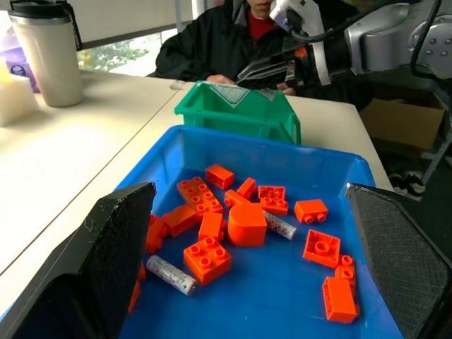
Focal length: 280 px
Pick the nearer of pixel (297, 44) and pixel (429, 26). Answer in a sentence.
Pixel (429, 26) is nearer the lens.

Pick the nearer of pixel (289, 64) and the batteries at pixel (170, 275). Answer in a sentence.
The batteries at pixel (170, 275) is nearer the lens.

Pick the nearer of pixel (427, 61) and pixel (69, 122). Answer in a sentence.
Pixel (427, 61) is nearer the lens.

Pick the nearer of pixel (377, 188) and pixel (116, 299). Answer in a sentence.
Pixel (116, 299) is nearer the lens.

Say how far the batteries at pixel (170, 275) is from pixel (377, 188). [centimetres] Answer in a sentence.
They're about 18.0 cm apart.

